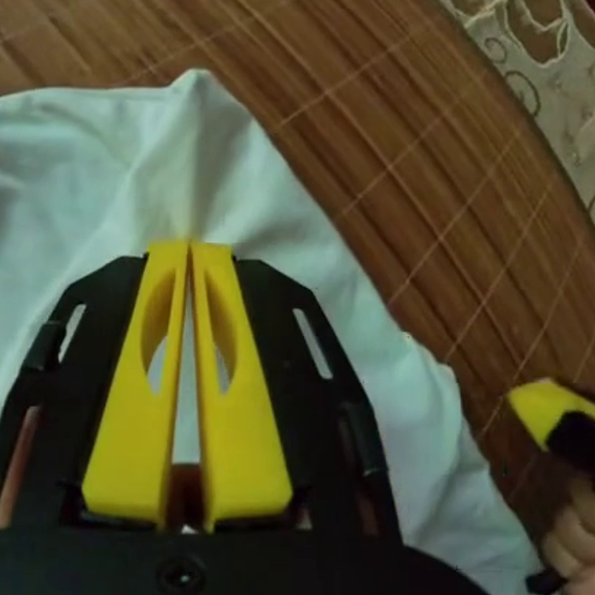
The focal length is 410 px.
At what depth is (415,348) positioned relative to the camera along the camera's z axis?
25.0 cm

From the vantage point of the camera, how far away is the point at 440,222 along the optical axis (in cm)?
30.2

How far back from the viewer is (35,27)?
18.1cm

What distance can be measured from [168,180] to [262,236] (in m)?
0.057

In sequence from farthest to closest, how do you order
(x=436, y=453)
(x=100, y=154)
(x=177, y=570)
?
(x=436, y=453), (x=100, y=154), (x=177, y=570)

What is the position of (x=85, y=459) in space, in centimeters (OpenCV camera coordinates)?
(-3.4, 2.8, 6.1)

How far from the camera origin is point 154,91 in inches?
8.23

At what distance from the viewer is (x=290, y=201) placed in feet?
0.744

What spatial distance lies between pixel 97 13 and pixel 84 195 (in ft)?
0.437

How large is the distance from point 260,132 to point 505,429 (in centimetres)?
28.8

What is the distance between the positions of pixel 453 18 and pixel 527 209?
0.688 feet

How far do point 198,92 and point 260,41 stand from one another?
85 mm

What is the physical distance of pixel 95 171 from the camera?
186 millimetres

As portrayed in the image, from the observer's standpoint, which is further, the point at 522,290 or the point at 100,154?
the point at 522,290

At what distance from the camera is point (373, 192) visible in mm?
276

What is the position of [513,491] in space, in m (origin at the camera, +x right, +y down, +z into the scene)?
(0.190, 0.161, 0.315)

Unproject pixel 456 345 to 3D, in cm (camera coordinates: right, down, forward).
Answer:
(11.6, 3.5, 29.5)

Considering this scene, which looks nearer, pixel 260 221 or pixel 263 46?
pixel 260 221

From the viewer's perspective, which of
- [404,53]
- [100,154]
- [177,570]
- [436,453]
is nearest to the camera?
[177,570]

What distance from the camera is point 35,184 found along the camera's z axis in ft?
0.564

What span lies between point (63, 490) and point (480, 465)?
0.986 feet

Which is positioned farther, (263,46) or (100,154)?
(263,46)

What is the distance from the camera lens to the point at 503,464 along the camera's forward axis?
31.0 centimetres
